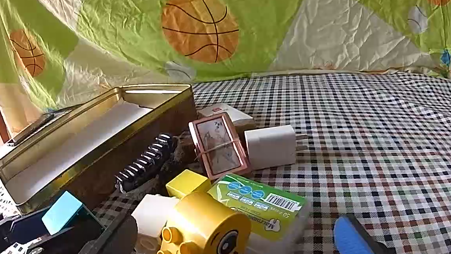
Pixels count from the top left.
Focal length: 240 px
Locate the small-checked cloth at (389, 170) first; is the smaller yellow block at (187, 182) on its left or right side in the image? Left.
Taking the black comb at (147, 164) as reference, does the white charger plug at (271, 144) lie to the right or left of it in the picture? Right.
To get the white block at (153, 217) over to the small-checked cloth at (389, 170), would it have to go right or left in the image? Right.
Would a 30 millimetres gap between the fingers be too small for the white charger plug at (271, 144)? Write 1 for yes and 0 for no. 1
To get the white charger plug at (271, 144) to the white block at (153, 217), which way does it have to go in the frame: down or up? Down.
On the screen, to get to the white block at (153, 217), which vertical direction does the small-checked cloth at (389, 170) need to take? Down.
